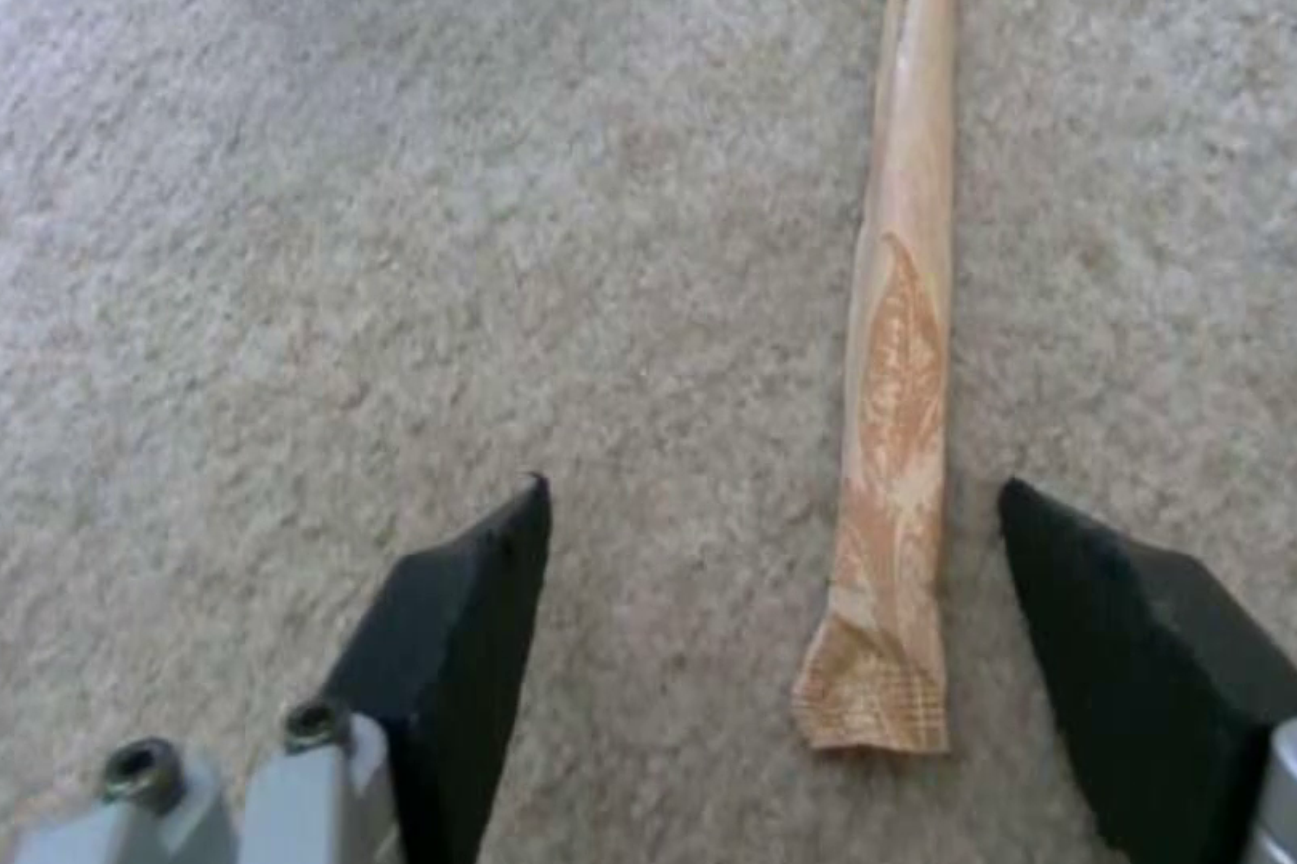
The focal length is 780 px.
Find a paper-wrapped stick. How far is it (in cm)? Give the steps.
Pixel: (901, 385)
Edges: (870, 747), (880, 51)
Size in the image = √((880 - 870)² + (747 - 51)²) = 696 px
Actual size ≈ 11.8 cm
Distance = focal length × actual size / size in the image = 780 × 11.8 / 696 = 13.2 cm
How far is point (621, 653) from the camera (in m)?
0.13
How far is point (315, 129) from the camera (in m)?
0.22
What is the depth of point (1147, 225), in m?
0.14
